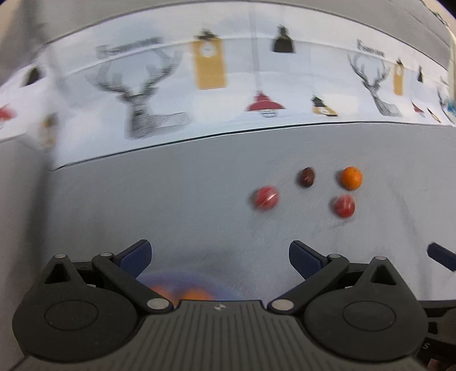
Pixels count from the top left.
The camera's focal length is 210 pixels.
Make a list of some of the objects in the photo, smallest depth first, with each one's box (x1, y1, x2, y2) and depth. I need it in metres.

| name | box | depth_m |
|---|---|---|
| orange fruit | [181, 289, 213, 301] | 0.200 |
| orange fruit | [151, 286, 177, 304] | 0.203 |
| blue bowl | [138, 271, 240, 301] | 0.208 |
| red apple | [333, 194, 355, 218] | 0.262 |
| red apple | [255, 186, 279, 210] | 0.274 |
| orange fruit | [340, 166, 363, 190] | 0.288 |
| dark brown fruit | [299, 167, 315, 187] | 0.298 |

